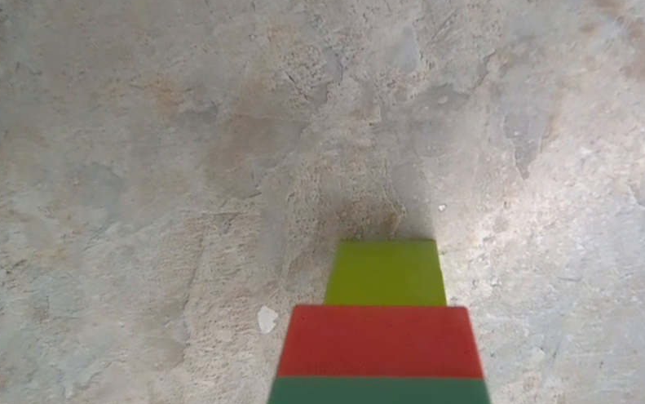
Input: i need the depth for the surface at (622, 350)
Answer in cm. Leave out the unit.
Output: 16.7
Input: How far off is the surface at (62, 88) from the surface at (83, 148)? Answer in cm. Leave out the unit.
Output: 1.7
Input: Along the viewing direction, how far away is the surface at (62, 88)? Answer in cm. Leave out the unit.
Output: 16.4
Input: Looking at this photo, is the surface at (213, 309) farther from the camera than the surface at (593, 68)?
Output: Yes
Input: How far is the surface at (244, 7) located from the surface at (622, 350)? Answer in cm. Leave out the unit.
Output: 15.1
Input: the surface at (105, 69) further than 27 centimeters from cam
Output: No
Input: What distance separates the surface at (244, 7) from the camera? Answer in cm. Leave out the unit.
Output: 15.0
Input: Estimate the distance between the camera and the surface at (83, 148). Answer in cm. Leave out the unit.
Output: 16.9
